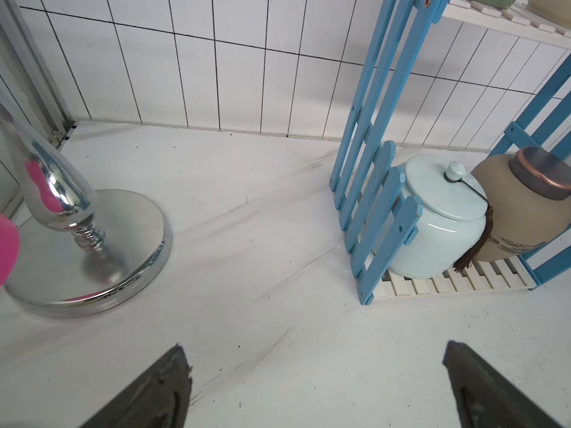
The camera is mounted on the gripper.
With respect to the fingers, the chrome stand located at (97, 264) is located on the left.
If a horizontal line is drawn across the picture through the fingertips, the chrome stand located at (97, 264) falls above it.
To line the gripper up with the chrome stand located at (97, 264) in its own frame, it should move 22.0 cm left and 8.2 cm down.
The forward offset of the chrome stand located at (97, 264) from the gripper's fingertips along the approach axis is 15.1 cm.
